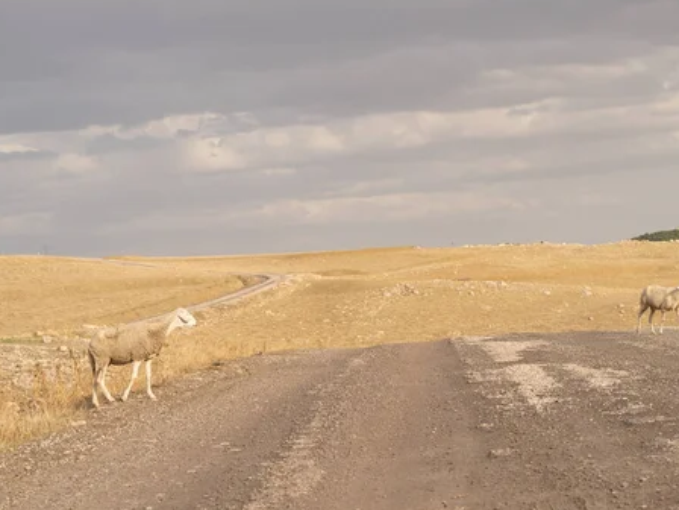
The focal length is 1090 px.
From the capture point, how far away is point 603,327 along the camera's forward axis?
44.4 m

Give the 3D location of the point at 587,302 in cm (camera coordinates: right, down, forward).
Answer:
(1156, 223, 5067)

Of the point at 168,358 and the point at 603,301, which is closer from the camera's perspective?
the point at 168,358

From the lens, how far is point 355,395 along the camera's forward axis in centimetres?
1892

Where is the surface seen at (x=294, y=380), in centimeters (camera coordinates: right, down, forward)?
(-94, 264, 2289)

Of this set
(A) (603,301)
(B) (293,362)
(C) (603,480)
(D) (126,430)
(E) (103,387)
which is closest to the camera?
(C) (603,480)

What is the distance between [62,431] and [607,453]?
29.0 ft

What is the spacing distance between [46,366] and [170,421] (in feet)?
33.9

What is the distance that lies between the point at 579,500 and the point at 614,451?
230 cm

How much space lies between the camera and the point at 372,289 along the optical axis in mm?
59020

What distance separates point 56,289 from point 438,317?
40.3m

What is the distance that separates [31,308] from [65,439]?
52.0 m

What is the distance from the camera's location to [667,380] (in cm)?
1825

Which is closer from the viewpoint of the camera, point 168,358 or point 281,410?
point 281,410

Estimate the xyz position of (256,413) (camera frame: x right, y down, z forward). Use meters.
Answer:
(-1.34, 2.56, 17.56)

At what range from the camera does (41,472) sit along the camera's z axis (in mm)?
13435

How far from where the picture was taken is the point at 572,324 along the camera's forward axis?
1783 inches

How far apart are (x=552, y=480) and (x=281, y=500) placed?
8.77 ft

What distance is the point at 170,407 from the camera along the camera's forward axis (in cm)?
1925

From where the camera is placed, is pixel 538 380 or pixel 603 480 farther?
pixel 538 380

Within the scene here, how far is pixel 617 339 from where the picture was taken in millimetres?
30203

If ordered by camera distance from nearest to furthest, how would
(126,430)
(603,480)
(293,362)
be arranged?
(603,480), (126,430), (293,362)

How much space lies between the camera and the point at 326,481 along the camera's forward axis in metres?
11.4
